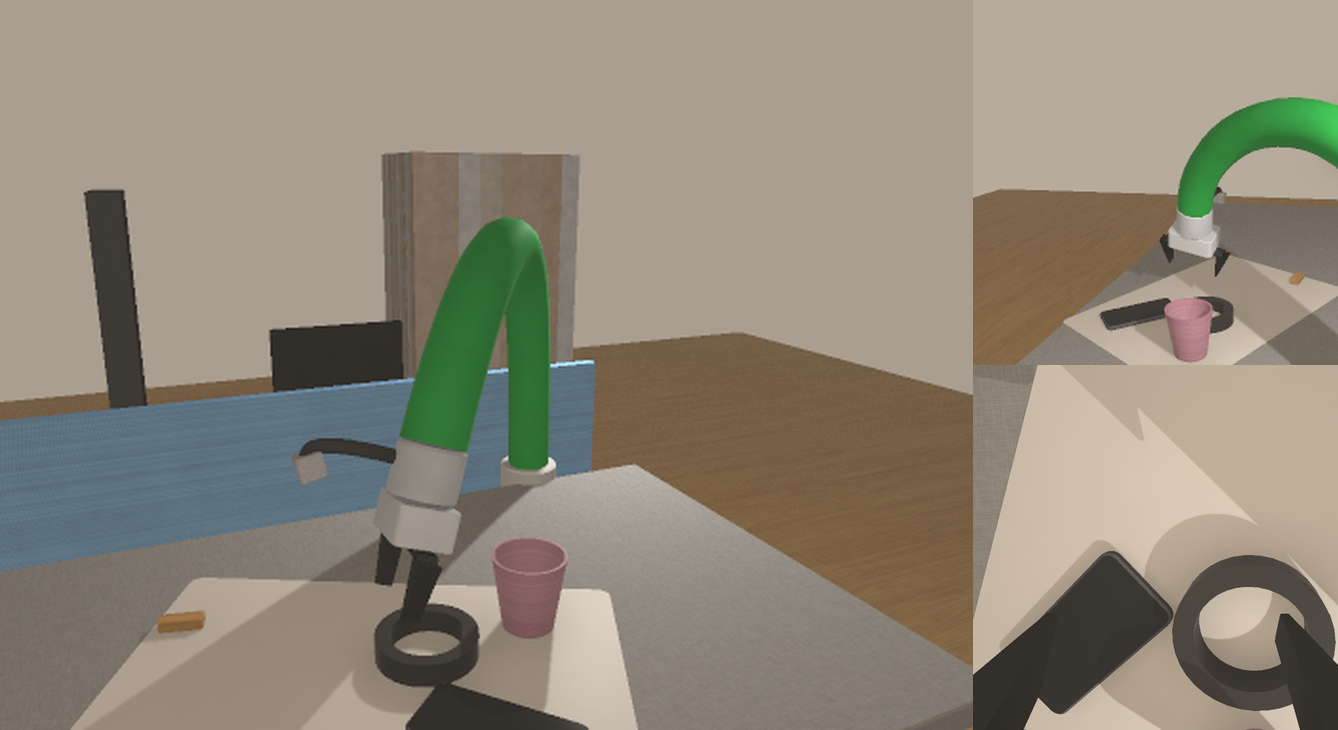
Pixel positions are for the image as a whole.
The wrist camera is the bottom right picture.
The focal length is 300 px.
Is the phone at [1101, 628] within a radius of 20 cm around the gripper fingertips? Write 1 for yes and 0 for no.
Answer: 1
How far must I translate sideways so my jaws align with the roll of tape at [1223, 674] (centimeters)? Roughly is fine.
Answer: right: 3 cm
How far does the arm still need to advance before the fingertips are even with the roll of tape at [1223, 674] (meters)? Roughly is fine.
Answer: 0.04 m
